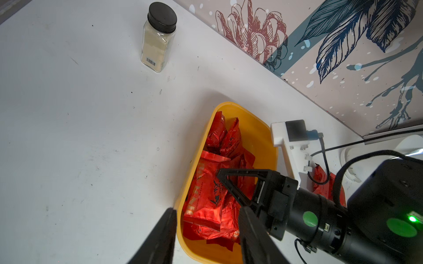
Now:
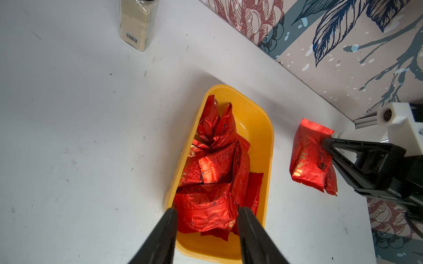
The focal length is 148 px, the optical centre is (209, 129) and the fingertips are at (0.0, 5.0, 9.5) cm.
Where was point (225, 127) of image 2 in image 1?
[231, 140]
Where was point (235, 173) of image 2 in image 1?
[240, 184]
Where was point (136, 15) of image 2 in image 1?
[156, 44]
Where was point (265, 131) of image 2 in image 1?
[269, 145]
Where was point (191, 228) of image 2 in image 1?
[198, 235]
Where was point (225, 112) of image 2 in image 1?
[232, 126]
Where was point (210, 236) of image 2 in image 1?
[216, 245]
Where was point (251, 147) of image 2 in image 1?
[255, 160]
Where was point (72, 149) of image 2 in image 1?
[97, 157]
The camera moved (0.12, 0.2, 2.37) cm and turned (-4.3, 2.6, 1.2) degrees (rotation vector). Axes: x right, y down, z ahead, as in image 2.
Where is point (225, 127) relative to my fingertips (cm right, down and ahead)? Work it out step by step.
Match in image 1: (231, 140)
Lens distortion: small
Corrected for the turn = (231, 140) rotated by (4.3, -2.6, -1.2) degrees = (224, 128)
Parallax in x = 224 - 225 = -1 px, too small to triangulate
Depth by eye ~ 26.9 cm
Right of the camera = (x - centre x) * depth / focal length = (225 - 209) * 26.9 / 148 = 2.9 cm
Down from the camera = (y - centre y) * depth / focal length = (127 - 129) * 26.9 / 148 = -0.4 cm
From the fingertips = (right, down, depth) - fingertips = (2.9, -0.4, 26.9) - (0.0, 5.0, 9.5) = (2.9, -5.4, 17.4) cm
Is that point where the fingertips would close? no
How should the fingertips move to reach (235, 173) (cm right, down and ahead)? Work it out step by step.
Match in image 1: (240, 184)
Lens distortion: small
Corrected for the turn = (240, 184) rotated by (4.3, -2.6, -1.2) degrees = (233, 171)
Parallax in x = 233 - 235 = -2 px, too small to triangulate
Depth by eye ~ 25.4 cm
Right of the camera ~ 4.5 cm
Down from the camera ~ 7.0 cm
From the fingertips = (right, down, depth) - fingertips = (4.5, 7.0, 25.4) - (0.0, 5.0, 9.5) = (4.5, 2.0, 15.9) cm
Is that point where the fingertips would close? no
